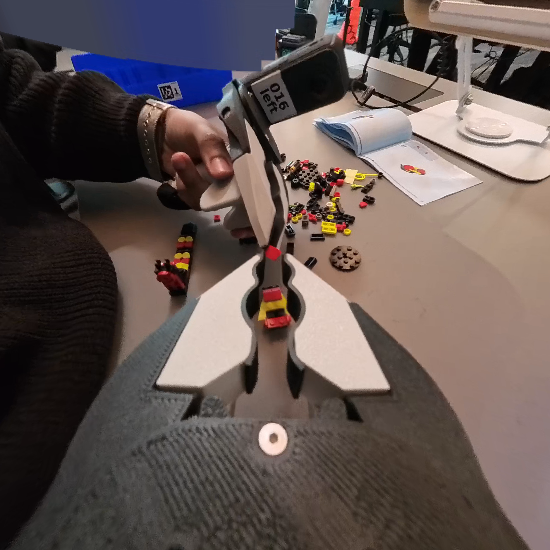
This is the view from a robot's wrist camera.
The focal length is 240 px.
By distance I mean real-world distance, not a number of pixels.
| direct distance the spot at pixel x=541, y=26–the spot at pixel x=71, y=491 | 44.5 cm |
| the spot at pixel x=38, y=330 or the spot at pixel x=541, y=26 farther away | the spot at pixel x=541, y=26 |
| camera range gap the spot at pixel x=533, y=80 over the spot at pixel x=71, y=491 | 128.3 cm |
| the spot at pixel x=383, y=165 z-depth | 34.2 cm |
